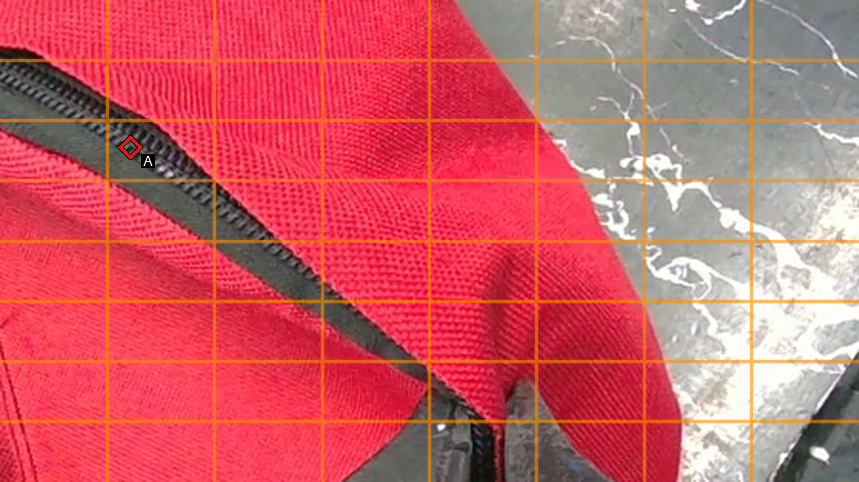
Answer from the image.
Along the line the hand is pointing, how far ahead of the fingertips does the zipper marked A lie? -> 29 millimetres
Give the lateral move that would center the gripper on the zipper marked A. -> Left 62 millimetres
